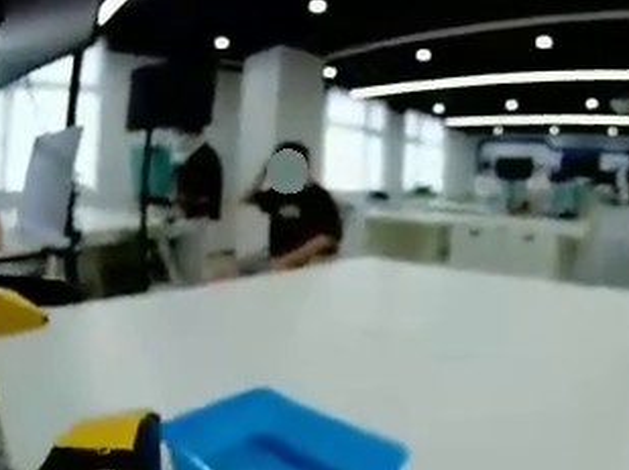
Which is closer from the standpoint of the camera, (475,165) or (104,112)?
(104,112)

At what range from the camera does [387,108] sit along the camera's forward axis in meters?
5.194

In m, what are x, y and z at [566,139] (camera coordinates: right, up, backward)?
(3.089, 1.182, -4.580)

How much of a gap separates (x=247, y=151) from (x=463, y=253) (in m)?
2.345

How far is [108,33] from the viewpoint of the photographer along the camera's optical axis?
349.4 centimetres

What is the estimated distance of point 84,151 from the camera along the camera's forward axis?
352.0cm

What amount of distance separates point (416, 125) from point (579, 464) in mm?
5257

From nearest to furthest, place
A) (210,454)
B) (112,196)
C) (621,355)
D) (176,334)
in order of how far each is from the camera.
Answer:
(210,454) < (621,355) < (176,334) < (112,196)

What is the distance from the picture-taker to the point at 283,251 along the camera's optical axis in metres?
2.293

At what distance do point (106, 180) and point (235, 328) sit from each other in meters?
3.557

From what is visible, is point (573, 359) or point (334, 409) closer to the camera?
point (334, 409)

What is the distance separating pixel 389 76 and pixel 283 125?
183.9 centimetres

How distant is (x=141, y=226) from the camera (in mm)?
1962

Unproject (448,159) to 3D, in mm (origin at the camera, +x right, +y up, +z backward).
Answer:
(1667, 943, -5149)

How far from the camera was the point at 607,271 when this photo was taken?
4.393 feet

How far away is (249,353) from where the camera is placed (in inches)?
24.15

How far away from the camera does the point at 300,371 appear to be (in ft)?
1.831

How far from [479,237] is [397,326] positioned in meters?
2.215

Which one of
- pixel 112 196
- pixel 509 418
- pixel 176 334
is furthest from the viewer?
pixel 112 196

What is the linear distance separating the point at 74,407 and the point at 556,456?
501mm

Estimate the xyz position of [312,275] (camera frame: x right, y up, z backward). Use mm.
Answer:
(-7, -106, -1126)

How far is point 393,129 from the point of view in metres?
5.227

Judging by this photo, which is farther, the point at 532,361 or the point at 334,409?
the point at 532,361
